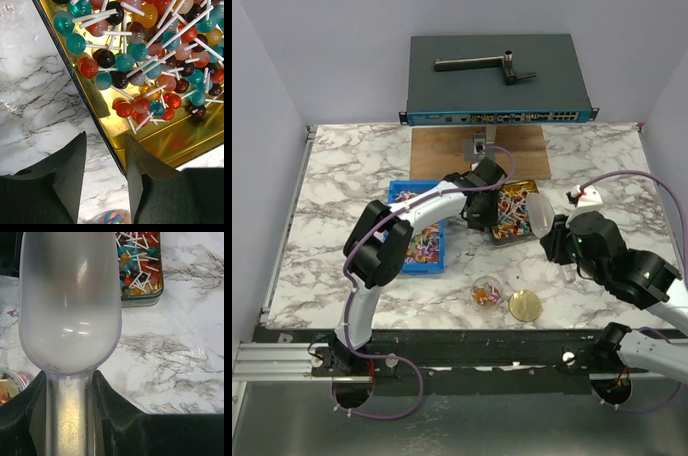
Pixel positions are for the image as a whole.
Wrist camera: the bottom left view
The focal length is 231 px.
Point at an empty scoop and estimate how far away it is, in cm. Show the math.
Position in the image: (69, 314)
Endpoints: (21, 343), (117, 343)
Apparent size = 117 - 21 = 96 px
True size ≈ 5.2 cm
Distance from the camera = focal length × true size / apparent size = 231 × 5.2 / 96 = 12.5 cm
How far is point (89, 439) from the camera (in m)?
0.120
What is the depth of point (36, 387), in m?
0.109
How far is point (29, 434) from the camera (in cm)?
7.5
